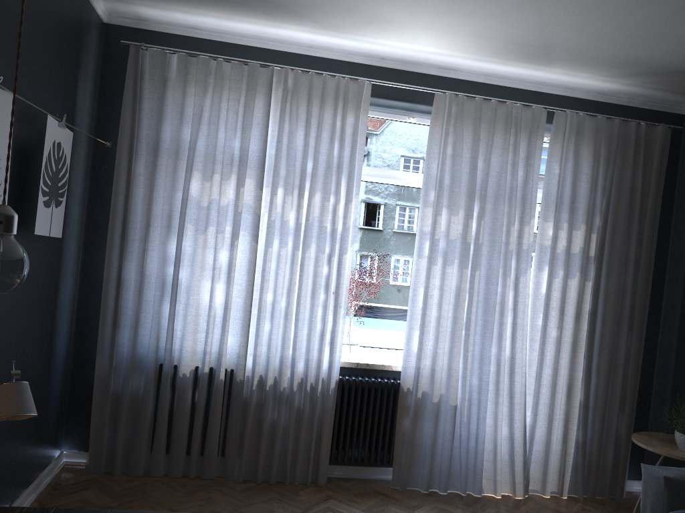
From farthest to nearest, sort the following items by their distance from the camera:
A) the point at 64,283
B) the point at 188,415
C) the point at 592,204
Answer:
the point at 592,204 → the point at 188,415 → the point at 64,283

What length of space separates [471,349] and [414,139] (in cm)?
162

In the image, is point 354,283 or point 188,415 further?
point 354,283

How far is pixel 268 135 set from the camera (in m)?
3.94

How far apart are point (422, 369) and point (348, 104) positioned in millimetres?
1881

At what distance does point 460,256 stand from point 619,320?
1.31 meters

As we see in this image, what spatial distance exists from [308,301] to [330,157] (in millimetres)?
981

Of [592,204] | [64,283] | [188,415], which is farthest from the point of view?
[592,204]

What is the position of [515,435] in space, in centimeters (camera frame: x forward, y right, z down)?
(418, 122, 119)

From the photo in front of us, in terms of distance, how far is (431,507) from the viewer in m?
3.87

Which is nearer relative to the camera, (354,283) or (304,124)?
(304,124)

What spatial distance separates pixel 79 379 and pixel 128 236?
1027 mm

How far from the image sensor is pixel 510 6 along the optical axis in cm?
317

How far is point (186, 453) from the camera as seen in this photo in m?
3.95

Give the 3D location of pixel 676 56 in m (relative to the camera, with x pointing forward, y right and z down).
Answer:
(3.60, 2.03, -1.27)

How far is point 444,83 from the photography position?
4285mm

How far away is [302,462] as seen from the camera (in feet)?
13.2

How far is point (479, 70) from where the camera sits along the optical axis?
423 centimetres

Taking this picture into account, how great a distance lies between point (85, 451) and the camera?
13.1ft

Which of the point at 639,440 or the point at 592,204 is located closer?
the point at 639,440

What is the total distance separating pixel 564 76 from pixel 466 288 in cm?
165

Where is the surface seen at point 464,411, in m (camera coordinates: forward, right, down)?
(4.14, 0.85, 1.02)

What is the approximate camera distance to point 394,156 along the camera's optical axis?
4.47m
